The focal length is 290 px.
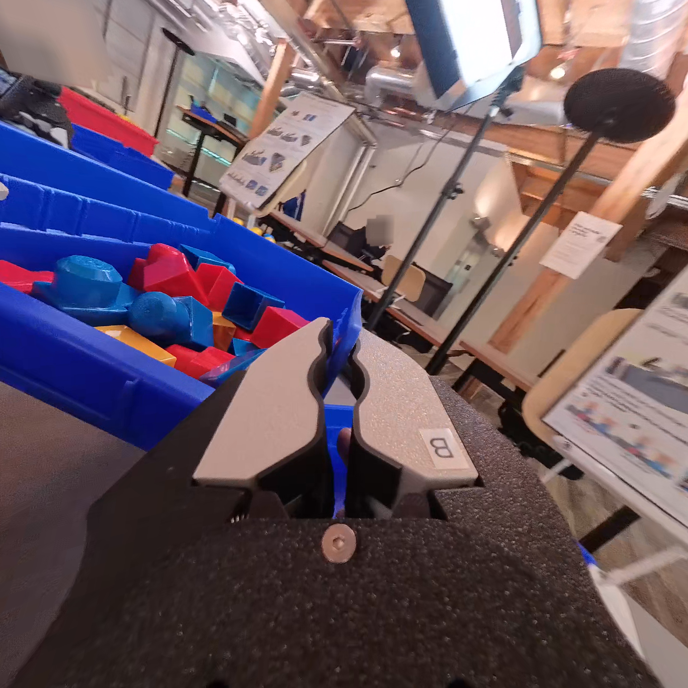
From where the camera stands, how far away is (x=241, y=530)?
0.169 ft

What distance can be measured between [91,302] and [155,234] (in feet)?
0.492

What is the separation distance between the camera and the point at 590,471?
390 millimetres

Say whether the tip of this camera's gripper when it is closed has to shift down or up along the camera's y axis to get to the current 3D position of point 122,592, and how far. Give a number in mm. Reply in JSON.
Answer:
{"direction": "down", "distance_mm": 49}

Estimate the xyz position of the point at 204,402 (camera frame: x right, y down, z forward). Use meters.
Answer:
(-0.040, 0.017, 0.083)

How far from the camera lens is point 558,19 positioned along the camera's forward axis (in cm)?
232.0

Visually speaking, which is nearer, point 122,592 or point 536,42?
point 122,592

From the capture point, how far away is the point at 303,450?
7.0cm

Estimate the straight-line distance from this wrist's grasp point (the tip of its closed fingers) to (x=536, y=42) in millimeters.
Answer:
716

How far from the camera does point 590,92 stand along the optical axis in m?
1.180

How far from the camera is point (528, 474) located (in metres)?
0.066

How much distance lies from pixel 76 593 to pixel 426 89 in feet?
14.596

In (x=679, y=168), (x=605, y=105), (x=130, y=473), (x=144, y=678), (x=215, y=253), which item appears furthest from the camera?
(x=679, y=168)

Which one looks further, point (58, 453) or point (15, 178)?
point (58, 453)

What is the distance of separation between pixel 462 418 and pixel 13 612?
0.853 ft

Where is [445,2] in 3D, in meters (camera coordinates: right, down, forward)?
(0.209, -0.704, 0.596)

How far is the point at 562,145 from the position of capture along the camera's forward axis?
3.498 metres

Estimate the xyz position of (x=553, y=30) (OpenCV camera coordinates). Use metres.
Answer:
(1.710, -2.566, 2.361)

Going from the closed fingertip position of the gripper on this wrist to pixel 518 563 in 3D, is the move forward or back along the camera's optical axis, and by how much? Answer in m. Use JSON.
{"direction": "back", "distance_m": 0.096}

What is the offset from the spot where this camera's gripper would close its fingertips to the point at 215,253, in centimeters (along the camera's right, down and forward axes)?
(-16.2, -10.7, 22.3)

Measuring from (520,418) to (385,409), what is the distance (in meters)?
2.181

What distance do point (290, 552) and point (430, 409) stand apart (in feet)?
0.165

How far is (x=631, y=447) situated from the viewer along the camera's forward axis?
0.384 metres

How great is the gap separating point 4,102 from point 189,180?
15.164ft

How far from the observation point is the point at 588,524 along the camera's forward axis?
2238 mm

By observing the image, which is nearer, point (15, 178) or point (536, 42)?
point (15, 178)

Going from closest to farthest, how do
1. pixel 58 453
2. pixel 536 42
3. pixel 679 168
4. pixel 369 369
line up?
pixel 369 369, pixel 58 453, pixel 536 42, pixel 679 168
